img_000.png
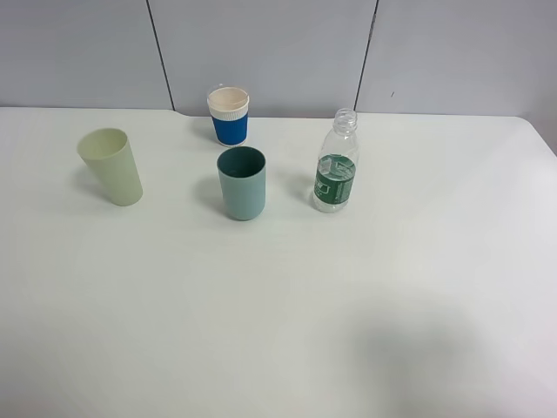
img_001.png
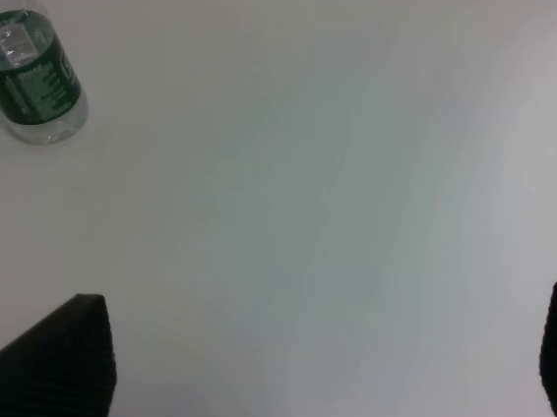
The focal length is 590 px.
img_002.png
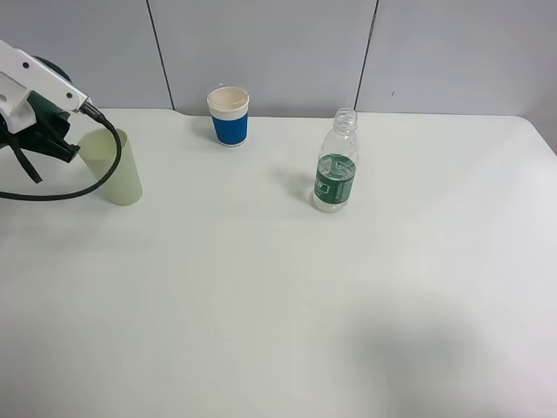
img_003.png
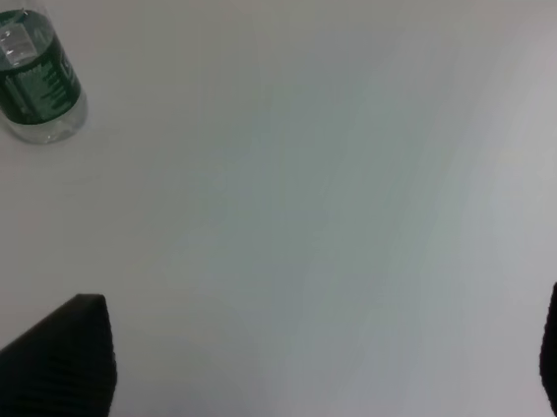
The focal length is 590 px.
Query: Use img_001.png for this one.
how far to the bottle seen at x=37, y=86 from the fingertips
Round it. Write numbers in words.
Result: Thirty centimetres
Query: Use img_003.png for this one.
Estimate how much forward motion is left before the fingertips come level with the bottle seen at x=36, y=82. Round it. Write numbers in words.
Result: Twenty-five centimetres
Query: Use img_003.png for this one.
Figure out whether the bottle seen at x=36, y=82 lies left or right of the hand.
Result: Left
